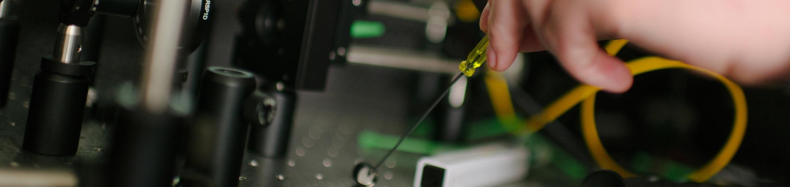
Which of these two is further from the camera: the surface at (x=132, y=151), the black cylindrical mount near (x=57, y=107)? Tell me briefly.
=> Probably the black cylindrical mount near (x=57, y=107).
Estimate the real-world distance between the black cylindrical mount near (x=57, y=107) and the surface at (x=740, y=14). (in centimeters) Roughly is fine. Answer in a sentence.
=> I'd say 48 centimeters.
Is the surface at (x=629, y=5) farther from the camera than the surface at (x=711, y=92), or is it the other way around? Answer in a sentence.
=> My answer is the surface at (x=711, y=92).
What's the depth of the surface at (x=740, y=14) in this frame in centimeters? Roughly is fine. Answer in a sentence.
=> Its depth is about 50 centimeters.
